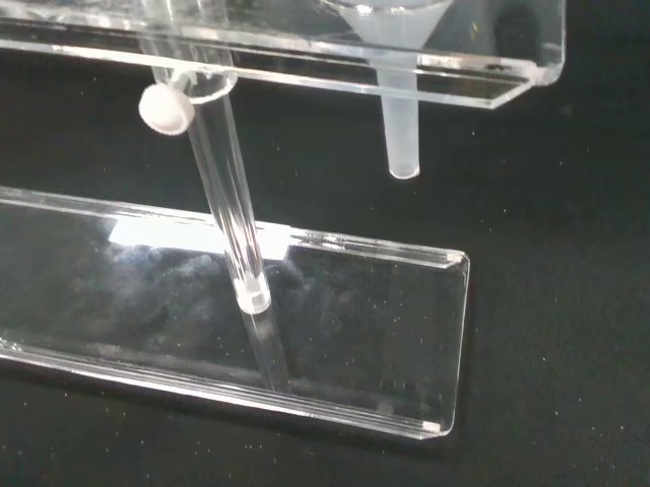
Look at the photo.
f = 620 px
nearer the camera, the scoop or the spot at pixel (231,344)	not in the image
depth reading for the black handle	no black handle in view
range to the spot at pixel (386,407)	26.6 centimetres
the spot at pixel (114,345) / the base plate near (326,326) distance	9.9 centimetres
